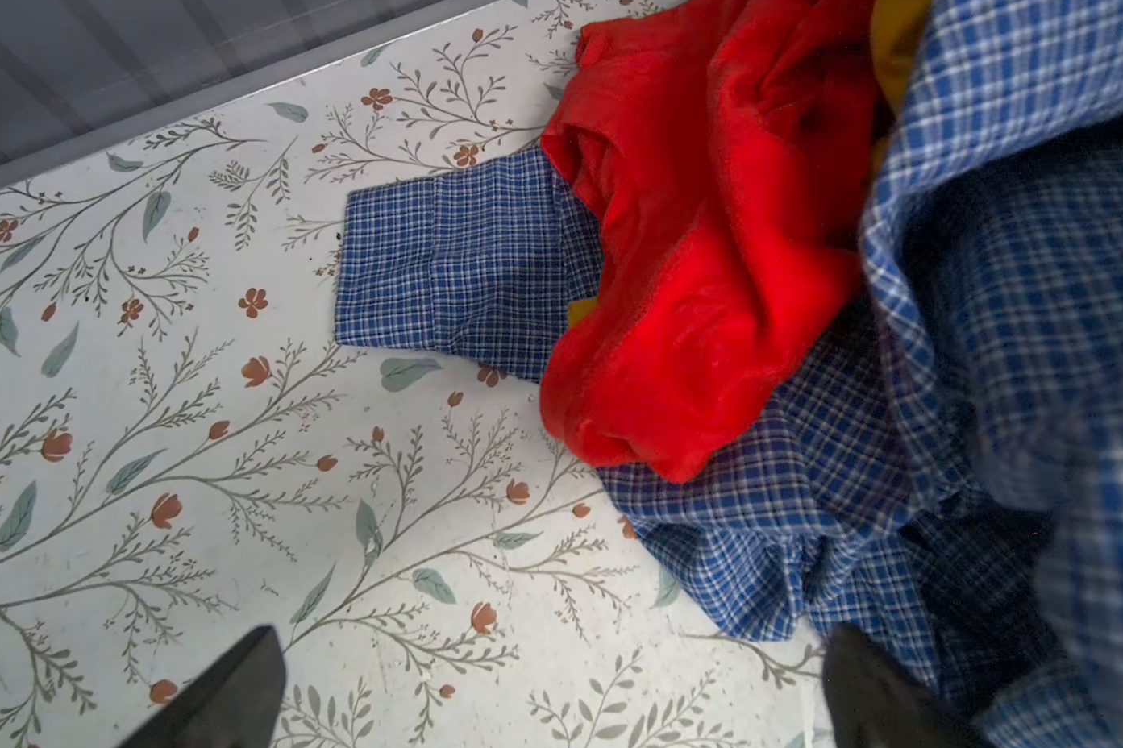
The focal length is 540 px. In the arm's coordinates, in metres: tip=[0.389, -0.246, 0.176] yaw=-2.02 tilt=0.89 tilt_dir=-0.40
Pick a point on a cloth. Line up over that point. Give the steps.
Cloth: pixel (671, 152)
Spot straight below the gripper: (569, 626)
Offset right in the picture ≈ 0.051 m
Offset up in the picture ≈ 0.172 m
Picture right, in the arm's axes = (cos(yaw), sin(yaw)) = (cos(-2.02), sin(-2.02)) = (-0.434, -0.901)
Picture up, in the arm's axes = (-sin(yaw), cos(yaw)) = (0.901, -0.434)
Move = offset right × picture right + offset up × picture up = 0.051 × (-0.434, -0.901) + 0.172 × (0.901, -0.434) = (0.133, -0.121) m
Goal = tip + move = (0.389, -0.246) + (0.133, -0.121) = (0.522, -0.367) m
Distance to move = √(0.133² + (-0.121)²) = 0.180 m
Lined up before moving (within 0.02 m)? 0.180 ≥ 0.02, so no
